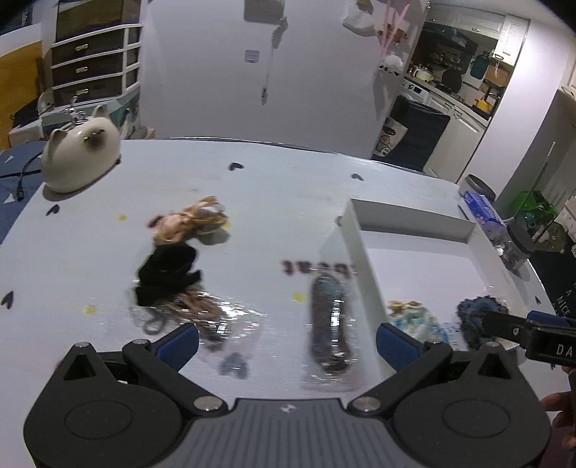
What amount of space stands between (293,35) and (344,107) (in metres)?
0.415

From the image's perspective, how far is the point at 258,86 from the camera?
3.144 feet

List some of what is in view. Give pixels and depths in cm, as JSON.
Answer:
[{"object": "white cat-shaped ceramic", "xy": [79, 158], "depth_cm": 33.3}, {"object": "peach scrunchie", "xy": [187, 221], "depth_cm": 33.8}, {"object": "black scrunchie", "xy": [167, 275], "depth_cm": 26.1}, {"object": "tray", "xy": [360, 252], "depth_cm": 35.1}, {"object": "bagged dark scrunchie", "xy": [329, 324], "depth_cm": 31.3}]

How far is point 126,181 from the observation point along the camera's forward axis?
1.330 feet

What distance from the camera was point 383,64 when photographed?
0.860 meters

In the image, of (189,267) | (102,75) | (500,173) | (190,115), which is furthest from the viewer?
(500,173)

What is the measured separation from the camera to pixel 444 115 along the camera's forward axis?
44.77 inches

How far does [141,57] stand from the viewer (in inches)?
29.23

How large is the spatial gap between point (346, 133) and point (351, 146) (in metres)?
0.082

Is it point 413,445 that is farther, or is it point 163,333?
point 163,333

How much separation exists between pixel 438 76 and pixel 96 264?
351.7cm

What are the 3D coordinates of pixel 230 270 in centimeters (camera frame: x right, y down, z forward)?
(-7.2, 0.9, 33.5)

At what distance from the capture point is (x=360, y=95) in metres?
1.016

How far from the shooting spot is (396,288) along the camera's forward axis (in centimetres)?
36.8

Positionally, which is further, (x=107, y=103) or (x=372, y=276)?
(x=107, y=103)

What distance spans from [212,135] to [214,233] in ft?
3.113

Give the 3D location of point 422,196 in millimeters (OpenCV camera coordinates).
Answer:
(328, -163, 580)

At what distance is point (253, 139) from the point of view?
45.35 inches
